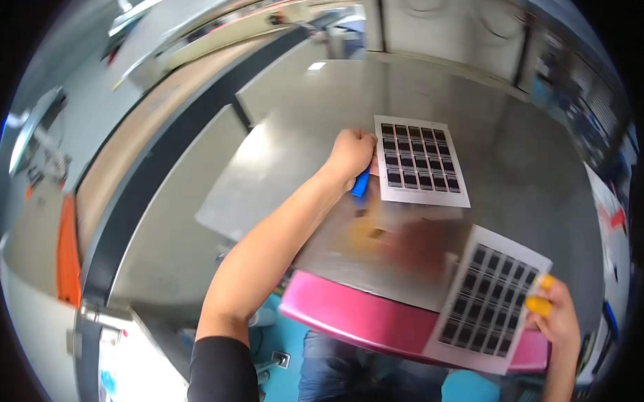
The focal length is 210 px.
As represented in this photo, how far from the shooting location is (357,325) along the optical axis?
24.5 cm

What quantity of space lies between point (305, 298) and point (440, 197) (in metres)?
0.249

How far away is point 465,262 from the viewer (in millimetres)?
218

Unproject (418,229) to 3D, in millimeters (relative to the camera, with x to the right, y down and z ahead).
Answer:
(145, 41, 293)

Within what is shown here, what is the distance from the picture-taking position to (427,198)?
287 mm

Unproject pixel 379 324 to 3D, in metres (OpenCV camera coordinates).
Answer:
(0.077, 0.163, 0.241)

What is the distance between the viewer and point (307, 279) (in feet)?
0.927

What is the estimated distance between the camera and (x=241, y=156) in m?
0.452

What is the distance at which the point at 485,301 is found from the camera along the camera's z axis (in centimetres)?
19.5

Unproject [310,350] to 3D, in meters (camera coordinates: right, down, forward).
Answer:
(-0.032, 0.415, 0.484)

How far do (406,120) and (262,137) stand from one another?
0.341 meters

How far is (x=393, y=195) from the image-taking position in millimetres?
289

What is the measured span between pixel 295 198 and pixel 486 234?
25.5 cm

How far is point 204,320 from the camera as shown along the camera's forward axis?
0.202 m

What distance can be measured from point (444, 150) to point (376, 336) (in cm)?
32.4

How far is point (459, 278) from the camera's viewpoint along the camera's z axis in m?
0.216
